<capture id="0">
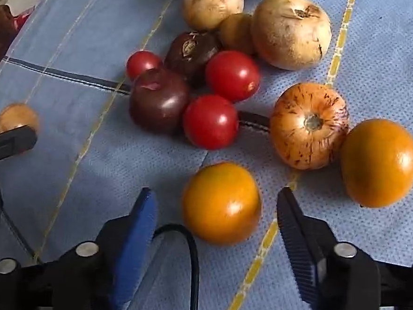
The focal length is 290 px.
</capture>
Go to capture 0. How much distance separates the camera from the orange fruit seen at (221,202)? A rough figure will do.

approx. 12 cm

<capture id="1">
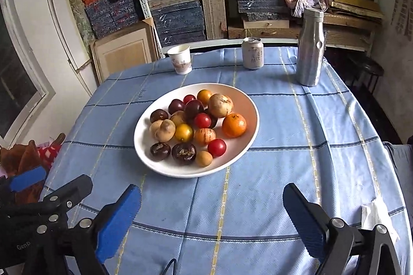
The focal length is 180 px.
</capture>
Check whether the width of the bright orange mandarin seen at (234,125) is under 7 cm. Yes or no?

yes

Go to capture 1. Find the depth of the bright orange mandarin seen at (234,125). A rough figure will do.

approx. 32 cm

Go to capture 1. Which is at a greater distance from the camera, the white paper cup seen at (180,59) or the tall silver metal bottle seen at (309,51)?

the white paper cup

